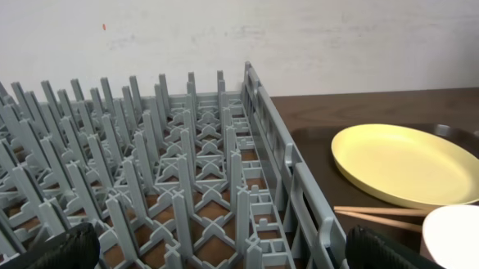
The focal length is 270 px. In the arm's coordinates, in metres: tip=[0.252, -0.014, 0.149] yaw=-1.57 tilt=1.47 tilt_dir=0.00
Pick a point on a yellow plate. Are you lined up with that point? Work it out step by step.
Yellow plate: pixel (405, 161)
Where the gripper would land, going straight down: below the picture
Offset right in the picture ≈ 0.266 m
Offset up in the picture ≈ 0.248 m
Picture right, in the arm's axes = (cos(yaw), sin(yaw)) = (cos(-1.57), sin(-1.57)) = (0.001, -1.000)
Picture up, in the arm's axes = (-sin(yaw), cos(yaw)) = (1.000, 0.001)
Move = offset right × picture right + offset up × picture up = 0.266 × (0.001, -1.000) + 0.248 × (1.000, 0.001) = (0.248, -0.266) m
Goal = tip + move = (0.252, -0.014) + (0.248, -0.266) = (0.500, -0.280) m
Distance to move = √(0.248² + (-0.266)²) = 0.364 m
Lined up (within 0.02 m)? 0.364 ≥ 0.02, so no
